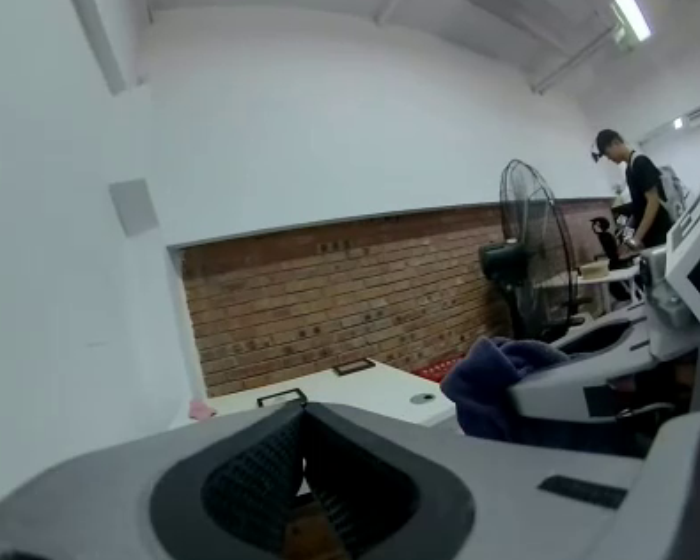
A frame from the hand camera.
What's the z-distance of point (x=268, y=507) from the camera? Report lengths in centimetres.
Answer:
approximately 7.6 cm
How do point (x=272, y=121) and point (x=486, y=353) compare, which is closer to the camera?
Answer:
point (x=486, y=353)
Which is further into the scene, point (x=456, y=89) or point (x=160, y=107)?
Answer:
point (x=456, y=89)
Can you tell how far point (x=422, y=280) is from the camera? Report lengths in centimetres.
Answer:
approximately 162.4 cm
Looking at this photo, what's the depth of point (x=447, y=94)? Report lengths in centimetres.
Answer:
approximately 180.8 cm
If you stretched a string from point (x=268, y=507) straight to point (x=272, y=121), how long would it be? Report lengths in centimetres.
Answer:
approximately 147.9 cm
